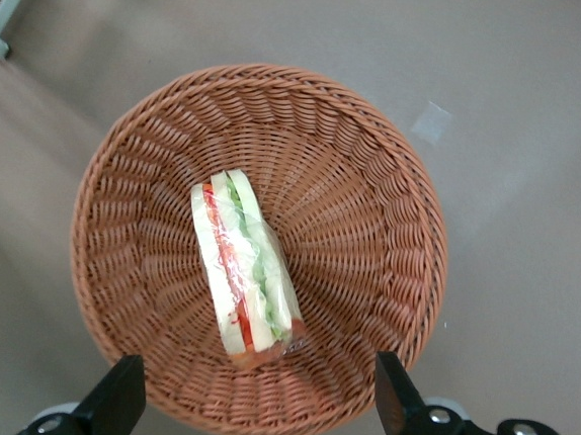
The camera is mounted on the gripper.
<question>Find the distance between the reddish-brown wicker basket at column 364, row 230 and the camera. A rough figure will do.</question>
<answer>About 33 cm</answer>
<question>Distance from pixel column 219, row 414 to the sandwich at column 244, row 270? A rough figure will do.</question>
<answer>About 14 cm</answer>
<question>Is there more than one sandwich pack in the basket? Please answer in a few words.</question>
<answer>No, only one.</answer>
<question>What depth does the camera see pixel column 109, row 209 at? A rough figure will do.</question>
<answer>About 32 cm</answer>
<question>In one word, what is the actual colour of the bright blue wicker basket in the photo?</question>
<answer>Brown</answer>
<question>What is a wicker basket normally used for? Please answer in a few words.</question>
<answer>Holding or carrying items.</answer>
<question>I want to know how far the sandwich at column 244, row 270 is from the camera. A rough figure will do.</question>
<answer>About 26 cm</answer>
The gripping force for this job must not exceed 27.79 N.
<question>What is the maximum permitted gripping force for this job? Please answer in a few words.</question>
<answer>27.79 N</answer>
